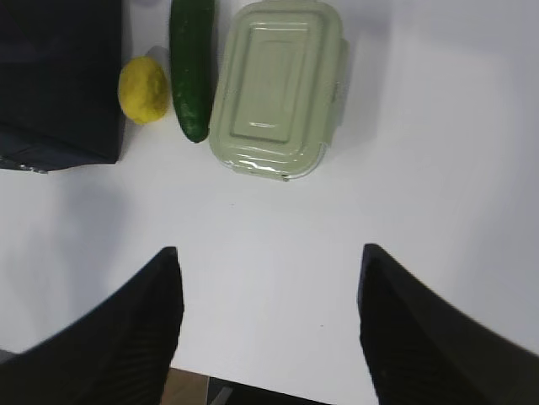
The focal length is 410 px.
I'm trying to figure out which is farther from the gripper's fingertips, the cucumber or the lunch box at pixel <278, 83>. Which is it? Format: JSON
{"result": "cucumber"}
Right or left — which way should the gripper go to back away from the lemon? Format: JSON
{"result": "right"}
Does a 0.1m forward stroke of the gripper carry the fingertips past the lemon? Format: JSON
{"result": false}
